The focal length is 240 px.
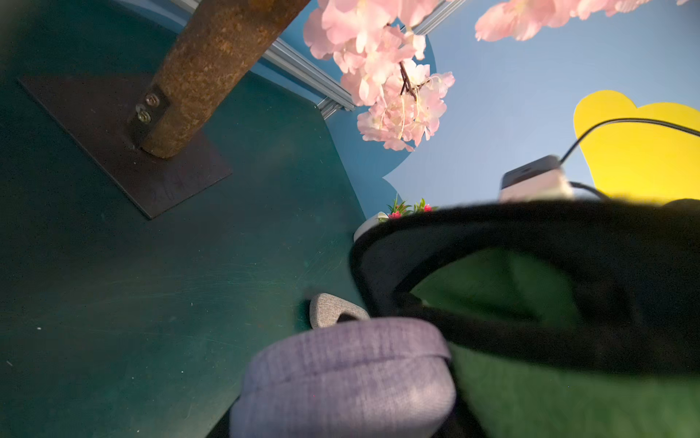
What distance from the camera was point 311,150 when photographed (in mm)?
555

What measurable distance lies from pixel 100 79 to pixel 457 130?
63.3 cm

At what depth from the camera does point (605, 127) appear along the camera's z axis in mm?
501

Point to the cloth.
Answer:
[568,398]

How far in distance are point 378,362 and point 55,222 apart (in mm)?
277

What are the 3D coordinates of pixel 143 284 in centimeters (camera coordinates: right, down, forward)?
(-18.8, 4.4, 22.7)

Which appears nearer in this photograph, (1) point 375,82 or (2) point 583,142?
(1) point 375,82

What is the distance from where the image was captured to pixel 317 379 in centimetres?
6.1

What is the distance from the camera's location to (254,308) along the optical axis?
0.311 metres

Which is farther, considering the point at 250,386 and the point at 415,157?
the point at 415,157

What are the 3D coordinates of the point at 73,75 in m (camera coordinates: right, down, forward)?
(-0.264, -0.144, 0.238)

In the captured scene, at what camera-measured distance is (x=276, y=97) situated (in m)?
0.509

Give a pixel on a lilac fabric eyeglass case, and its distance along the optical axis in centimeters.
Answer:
(348,379), 6.1 centimeters

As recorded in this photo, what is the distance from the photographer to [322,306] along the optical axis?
14.62 inches

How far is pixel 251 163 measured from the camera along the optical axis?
38.9 cm

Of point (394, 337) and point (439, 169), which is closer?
point (394, 337)

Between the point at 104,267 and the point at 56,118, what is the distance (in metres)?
0.132

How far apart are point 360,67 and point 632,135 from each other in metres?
0.638

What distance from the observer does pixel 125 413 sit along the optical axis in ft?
0.624
